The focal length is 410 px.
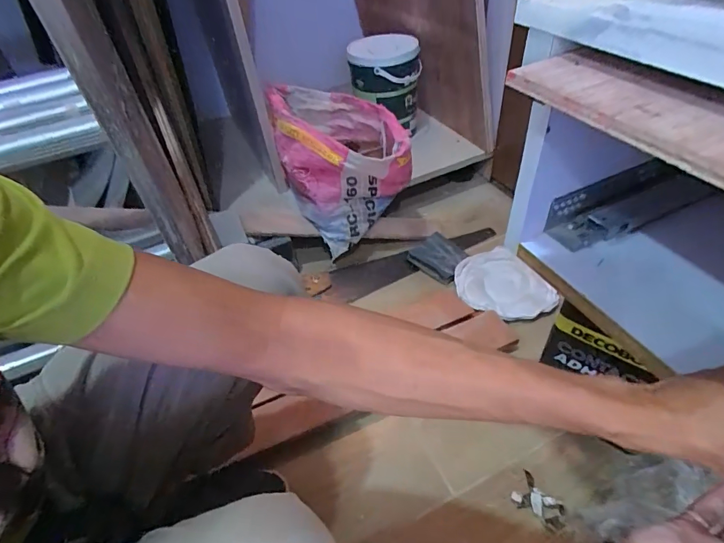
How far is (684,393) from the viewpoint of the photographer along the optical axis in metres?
0.262

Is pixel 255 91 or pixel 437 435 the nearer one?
pixel 437 435

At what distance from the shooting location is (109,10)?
694mm

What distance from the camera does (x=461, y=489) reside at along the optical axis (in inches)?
22.94

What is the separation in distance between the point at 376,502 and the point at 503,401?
0.394 m

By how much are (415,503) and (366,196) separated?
0.579 meters

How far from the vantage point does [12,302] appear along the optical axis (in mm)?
199

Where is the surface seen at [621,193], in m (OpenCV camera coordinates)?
(0.300, -0.091, 0.476)

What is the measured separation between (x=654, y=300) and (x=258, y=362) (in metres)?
0.380

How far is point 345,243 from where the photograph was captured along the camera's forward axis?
885mm

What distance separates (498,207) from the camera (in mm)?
1050

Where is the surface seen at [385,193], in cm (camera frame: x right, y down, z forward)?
(5.1, -17.1, 90.7)

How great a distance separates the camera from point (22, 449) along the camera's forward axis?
0.232 m

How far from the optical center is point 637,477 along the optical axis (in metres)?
0.548

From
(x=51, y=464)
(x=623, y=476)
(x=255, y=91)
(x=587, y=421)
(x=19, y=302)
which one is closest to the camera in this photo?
(x=19, y=302)

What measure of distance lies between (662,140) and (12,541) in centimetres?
50.5

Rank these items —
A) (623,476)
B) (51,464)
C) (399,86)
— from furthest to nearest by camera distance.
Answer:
(399,86) → (623,476) → (51,464)

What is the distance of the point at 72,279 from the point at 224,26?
0.738m

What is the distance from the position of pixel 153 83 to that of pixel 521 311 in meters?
0.804

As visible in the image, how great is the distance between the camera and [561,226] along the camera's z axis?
46.7cm

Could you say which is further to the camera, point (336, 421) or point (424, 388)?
point (336, 421)

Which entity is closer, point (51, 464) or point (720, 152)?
point (720, 152)

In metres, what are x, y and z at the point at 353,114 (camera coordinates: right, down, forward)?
(-0.019, -0.357, 0.937)
